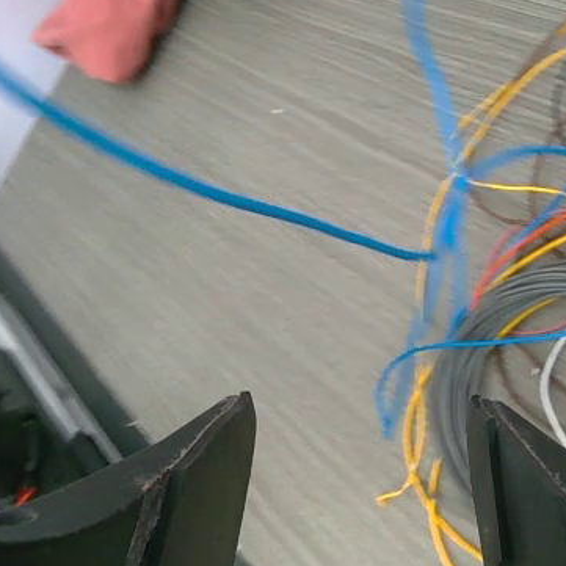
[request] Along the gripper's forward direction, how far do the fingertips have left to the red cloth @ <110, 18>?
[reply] 38.0cm
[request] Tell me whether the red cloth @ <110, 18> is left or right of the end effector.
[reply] left
